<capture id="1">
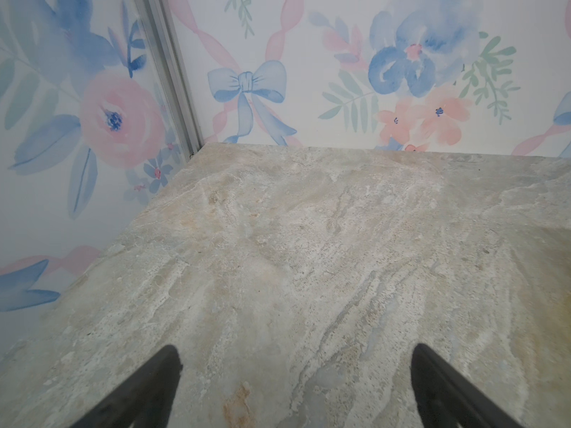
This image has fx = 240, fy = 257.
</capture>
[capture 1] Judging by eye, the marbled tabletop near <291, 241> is 27.0 cm from the camera.
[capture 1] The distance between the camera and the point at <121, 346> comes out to 19.5 cm.
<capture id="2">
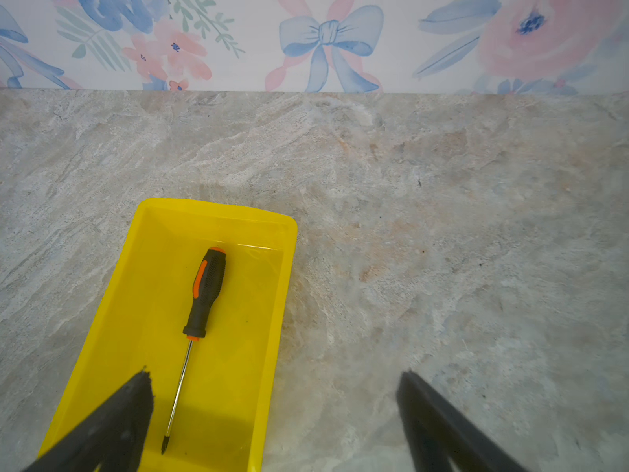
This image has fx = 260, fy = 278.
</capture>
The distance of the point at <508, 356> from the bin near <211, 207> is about 34.0 cm.
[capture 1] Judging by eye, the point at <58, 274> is 28.8 cm from the camera.
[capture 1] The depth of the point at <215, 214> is 31.4 cm.
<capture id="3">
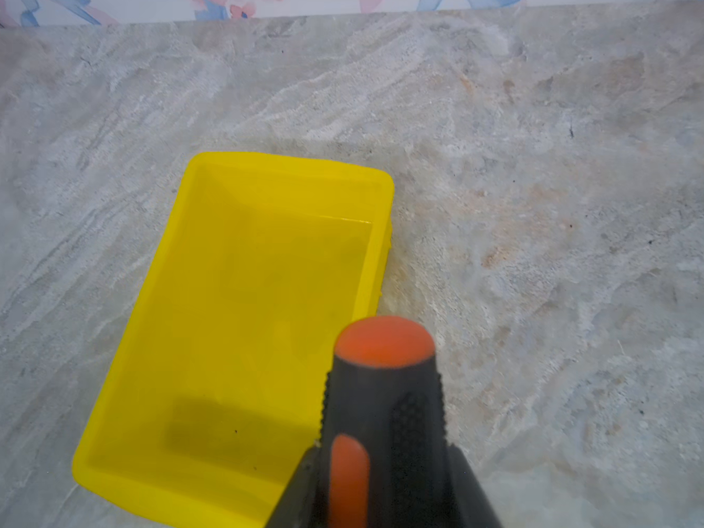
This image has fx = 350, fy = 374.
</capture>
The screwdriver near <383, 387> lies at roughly 6.8 cm from the camera.
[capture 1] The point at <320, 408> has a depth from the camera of 15.5 cm.
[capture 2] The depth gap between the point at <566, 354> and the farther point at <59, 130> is 8.7 cm.
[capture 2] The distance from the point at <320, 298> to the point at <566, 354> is 25.0 cm.
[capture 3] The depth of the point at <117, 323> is 36.9 cm.
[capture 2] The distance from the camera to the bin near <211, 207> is 27.1 cm.
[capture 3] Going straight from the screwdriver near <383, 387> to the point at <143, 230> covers 40.2 cm.
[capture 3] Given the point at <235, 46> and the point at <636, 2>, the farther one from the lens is the point at <235, 46>.
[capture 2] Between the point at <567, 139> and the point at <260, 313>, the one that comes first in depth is the point at <260, 313>.
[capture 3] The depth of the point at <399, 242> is 32.7 cm.
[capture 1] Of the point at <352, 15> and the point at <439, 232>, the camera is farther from the point at <352, 15>.
